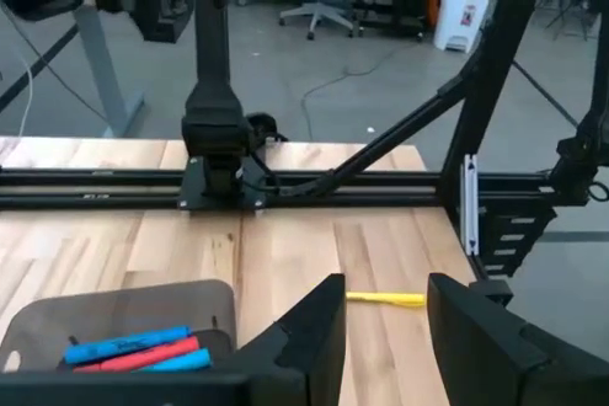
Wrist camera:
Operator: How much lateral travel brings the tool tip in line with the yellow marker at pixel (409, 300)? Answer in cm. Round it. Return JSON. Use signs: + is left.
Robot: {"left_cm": -6}
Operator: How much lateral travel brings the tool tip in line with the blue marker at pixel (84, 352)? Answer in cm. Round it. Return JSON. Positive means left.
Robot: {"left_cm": 29}
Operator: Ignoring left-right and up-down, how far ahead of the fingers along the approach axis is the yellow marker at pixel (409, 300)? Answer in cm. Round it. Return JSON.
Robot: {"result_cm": 36}
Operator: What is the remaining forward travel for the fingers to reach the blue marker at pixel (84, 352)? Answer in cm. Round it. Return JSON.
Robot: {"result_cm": 24}
